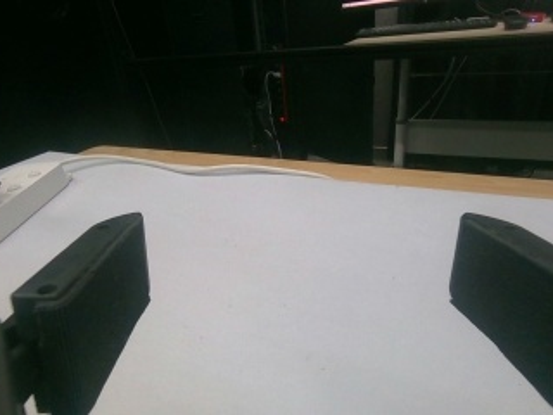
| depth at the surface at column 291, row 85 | 2123 mm |
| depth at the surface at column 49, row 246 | 351 mm |
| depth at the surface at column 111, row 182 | 493 mm |
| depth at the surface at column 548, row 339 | 75 mm |
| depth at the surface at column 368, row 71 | 1685 mm |
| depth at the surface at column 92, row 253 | 72 mm |
